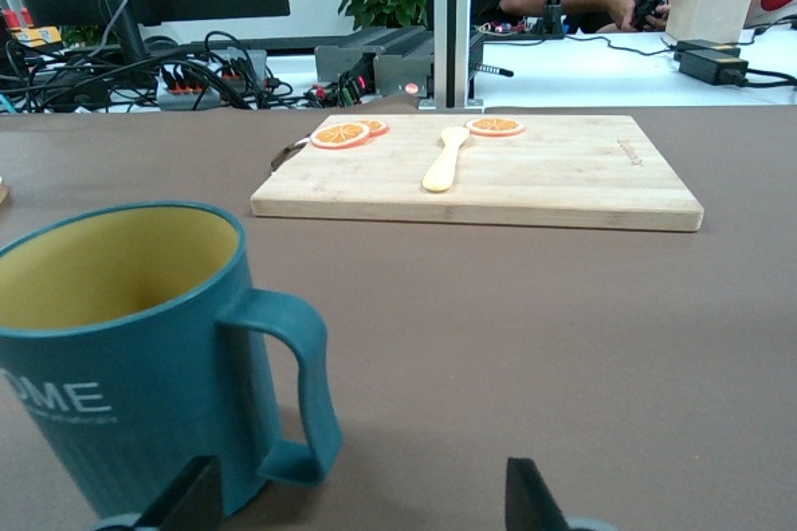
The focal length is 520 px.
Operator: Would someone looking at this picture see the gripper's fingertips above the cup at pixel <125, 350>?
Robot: no
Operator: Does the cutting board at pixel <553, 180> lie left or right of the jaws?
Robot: right
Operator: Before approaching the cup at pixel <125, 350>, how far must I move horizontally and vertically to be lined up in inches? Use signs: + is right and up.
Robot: -2.4, +2.0
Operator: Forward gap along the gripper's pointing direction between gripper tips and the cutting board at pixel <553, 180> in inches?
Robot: 10.1
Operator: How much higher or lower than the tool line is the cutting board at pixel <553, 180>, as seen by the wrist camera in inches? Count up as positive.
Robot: +5.1
